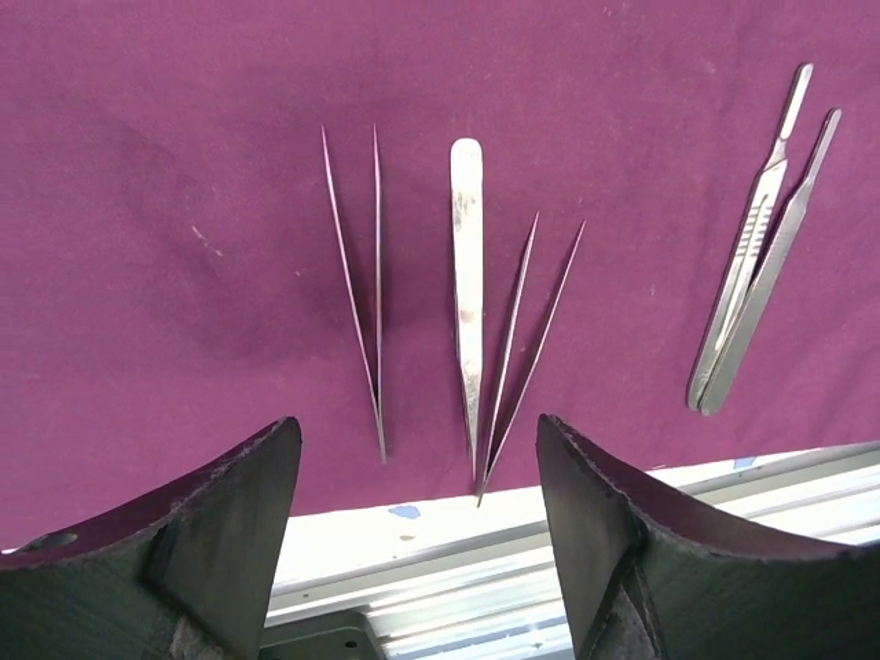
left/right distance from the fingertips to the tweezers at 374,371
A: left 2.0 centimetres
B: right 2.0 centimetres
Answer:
A
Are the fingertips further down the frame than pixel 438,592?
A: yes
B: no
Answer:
B
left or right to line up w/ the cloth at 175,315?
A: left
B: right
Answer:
A
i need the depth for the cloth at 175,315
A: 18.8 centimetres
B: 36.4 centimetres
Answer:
A
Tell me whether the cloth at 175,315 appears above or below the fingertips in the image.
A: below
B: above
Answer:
B
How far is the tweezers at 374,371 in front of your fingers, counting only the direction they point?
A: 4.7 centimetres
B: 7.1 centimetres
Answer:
A
